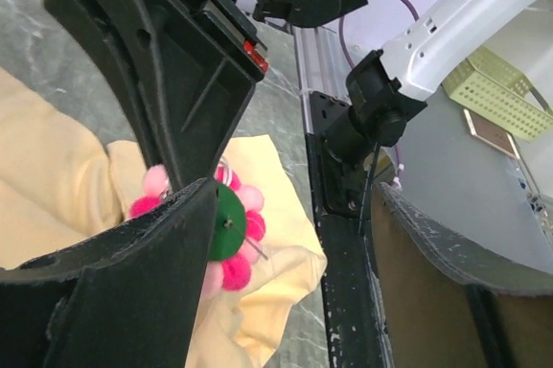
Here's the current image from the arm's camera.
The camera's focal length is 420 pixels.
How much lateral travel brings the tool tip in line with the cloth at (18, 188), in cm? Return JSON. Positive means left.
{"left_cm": 22.1}
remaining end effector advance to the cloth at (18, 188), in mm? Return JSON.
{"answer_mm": 90}
